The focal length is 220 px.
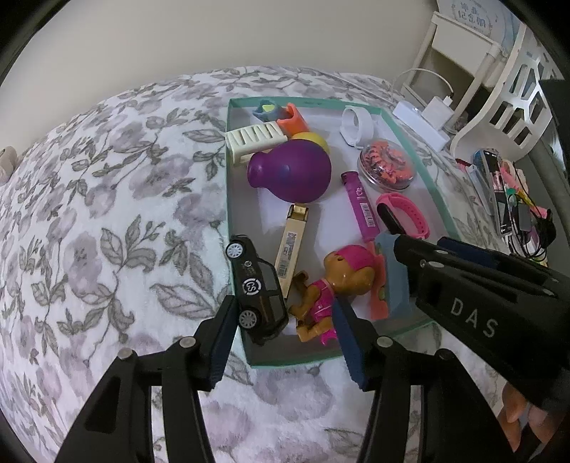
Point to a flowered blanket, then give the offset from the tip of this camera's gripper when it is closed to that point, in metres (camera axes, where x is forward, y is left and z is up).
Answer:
(107,214), offset (0.052, 0.195, 0.069)

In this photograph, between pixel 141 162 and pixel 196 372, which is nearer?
pixel 196 372

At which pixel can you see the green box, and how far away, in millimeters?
(440,210), 206 millimeters

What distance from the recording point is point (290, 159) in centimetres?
16.2

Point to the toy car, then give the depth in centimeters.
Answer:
[257,290], 11.5 centimeters

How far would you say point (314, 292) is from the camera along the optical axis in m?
0.148

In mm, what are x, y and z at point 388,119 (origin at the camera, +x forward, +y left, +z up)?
(263, -157, 188)

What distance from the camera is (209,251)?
0.181m

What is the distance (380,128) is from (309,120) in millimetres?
119

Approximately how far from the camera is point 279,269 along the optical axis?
15.7cm

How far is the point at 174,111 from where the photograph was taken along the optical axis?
25.9 centimetres

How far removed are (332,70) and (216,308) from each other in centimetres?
53.5

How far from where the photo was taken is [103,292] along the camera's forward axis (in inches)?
5.93

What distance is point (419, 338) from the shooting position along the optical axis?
0.545ft

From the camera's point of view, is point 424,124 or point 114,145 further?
point 424,124

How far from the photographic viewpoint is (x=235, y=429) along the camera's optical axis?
12.2cm

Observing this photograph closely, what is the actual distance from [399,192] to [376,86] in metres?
0.347

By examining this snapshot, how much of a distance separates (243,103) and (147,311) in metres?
0.264

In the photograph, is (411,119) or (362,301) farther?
(411,119)

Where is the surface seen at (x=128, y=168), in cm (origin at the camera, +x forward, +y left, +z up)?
(20.9, 19.4, 9.5)
